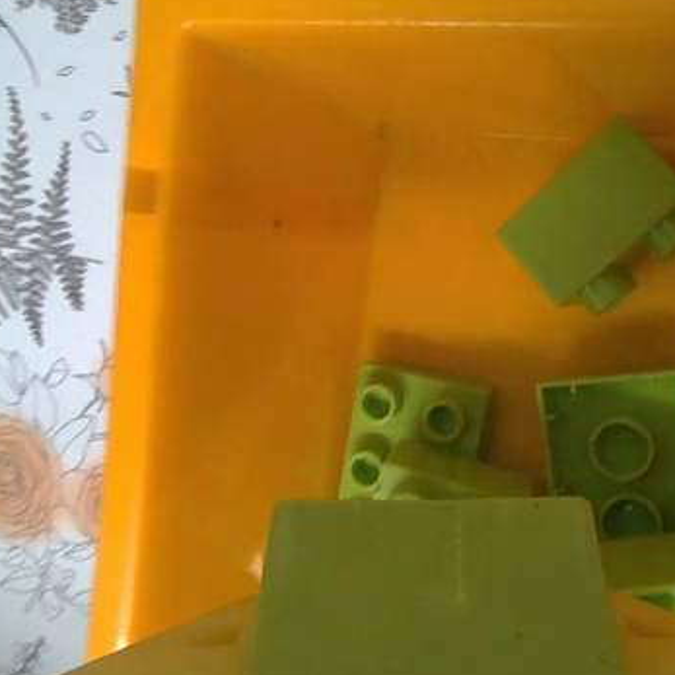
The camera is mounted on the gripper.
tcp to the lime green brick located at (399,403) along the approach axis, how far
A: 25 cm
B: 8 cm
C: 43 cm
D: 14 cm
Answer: B
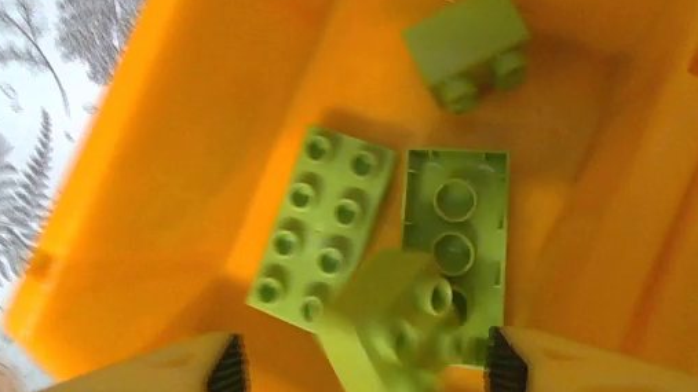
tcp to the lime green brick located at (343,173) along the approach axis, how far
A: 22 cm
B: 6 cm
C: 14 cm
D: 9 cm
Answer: D
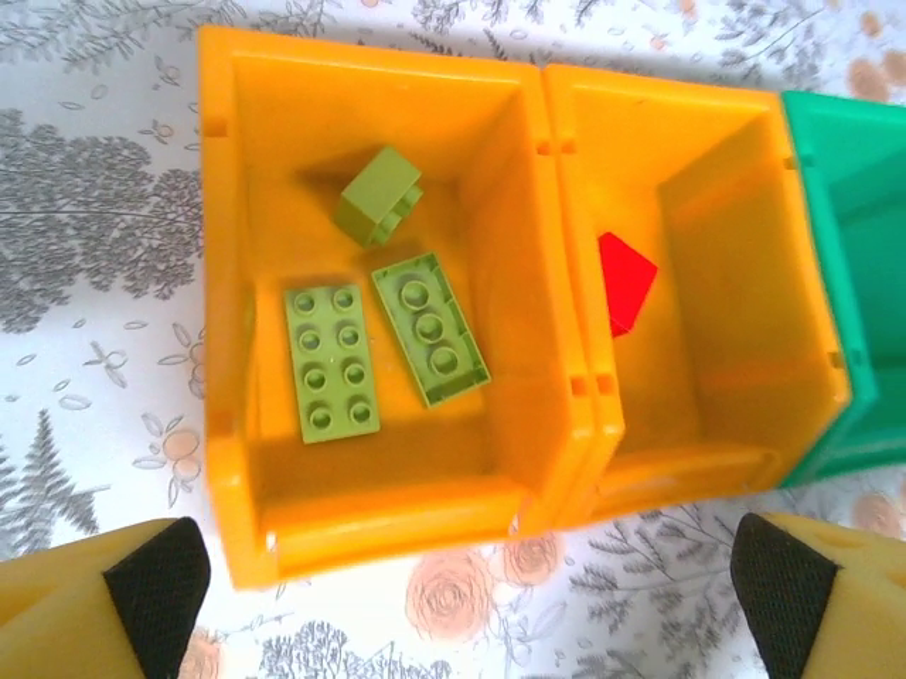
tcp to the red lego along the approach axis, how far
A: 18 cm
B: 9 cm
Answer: A
